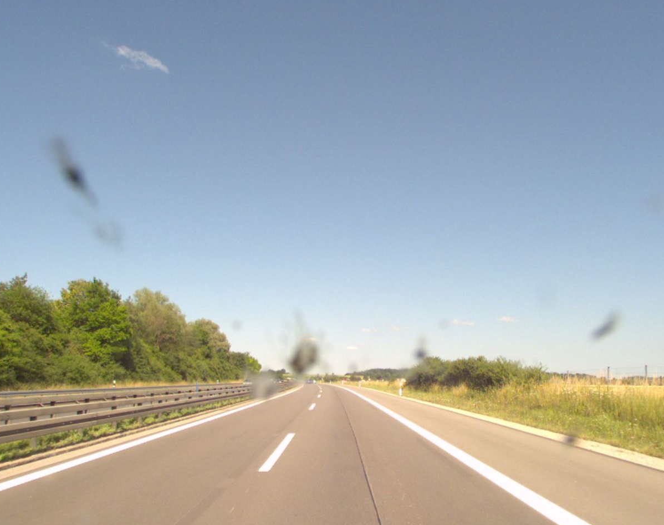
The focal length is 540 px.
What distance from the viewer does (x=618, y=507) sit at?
226 inches

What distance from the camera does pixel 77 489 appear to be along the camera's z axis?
23.0ft

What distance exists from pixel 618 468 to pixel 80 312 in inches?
2429

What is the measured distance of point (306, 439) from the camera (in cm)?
1272

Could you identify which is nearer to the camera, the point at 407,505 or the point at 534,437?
the point at 407,505

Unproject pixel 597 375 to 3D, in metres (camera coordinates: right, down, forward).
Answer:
(9.99, 4.17, 19.89)

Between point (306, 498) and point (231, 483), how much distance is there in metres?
1.54

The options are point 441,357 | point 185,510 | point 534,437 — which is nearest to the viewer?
point 185,510

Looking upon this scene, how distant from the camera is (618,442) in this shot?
11.7 m

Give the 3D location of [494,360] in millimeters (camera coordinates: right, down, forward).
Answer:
(10809, 6415, 35355)

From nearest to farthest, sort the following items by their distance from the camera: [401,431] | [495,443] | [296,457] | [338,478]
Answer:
[338,478]
[296,457]
[495,443]
[401,431]

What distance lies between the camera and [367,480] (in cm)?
746

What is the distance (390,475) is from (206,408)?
1817 centimetres

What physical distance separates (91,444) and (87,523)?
299 inches

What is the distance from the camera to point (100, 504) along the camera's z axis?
6.09 m

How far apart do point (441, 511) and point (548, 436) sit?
8959 mm

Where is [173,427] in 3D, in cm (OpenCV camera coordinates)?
(-507, 513, 1646)

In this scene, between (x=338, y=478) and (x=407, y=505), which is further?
(x=338, y=478)

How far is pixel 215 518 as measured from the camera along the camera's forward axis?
5.42m

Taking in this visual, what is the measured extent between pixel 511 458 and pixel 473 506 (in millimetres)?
3981

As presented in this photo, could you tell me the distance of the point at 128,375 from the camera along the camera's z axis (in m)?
62.3

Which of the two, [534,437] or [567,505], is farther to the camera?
[534,437]

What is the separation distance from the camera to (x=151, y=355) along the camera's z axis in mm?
74424
